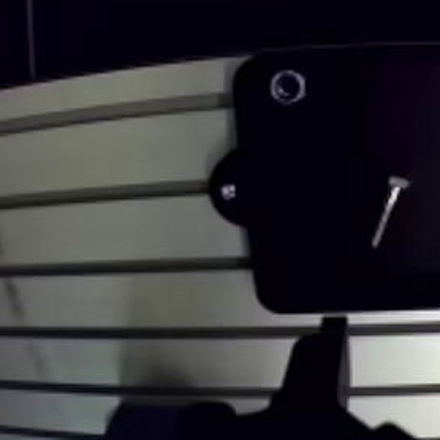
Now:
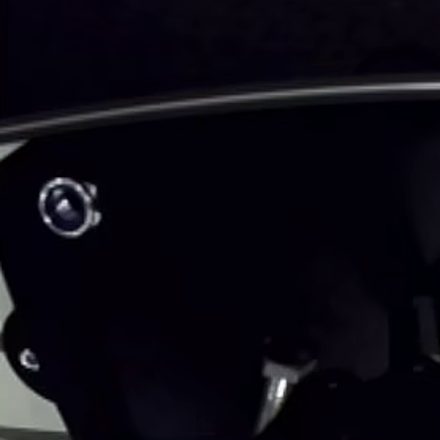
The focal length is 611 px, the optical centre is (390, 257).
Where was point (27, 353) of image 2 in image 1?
[230, 187]
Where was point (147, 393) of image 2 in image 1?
[308, 208]
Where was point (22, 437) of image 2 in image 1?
[192, 265]
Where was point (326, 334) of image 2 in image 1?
[420, 167]
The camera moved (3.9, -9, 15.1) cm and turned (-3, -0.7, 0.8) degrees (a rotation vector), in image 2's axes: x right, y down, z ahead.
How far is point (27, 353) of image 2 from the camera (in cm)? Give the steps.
Match in image 1: (230, 187)
Lens distortion: too large to triangulate
Depth ≈ 18.3 cm
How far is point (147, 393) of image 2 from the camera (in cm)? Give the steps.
Match in image 1: (308, 208)
Lens distortion: too large to triangulate
Depth ≈ 18.9 cm
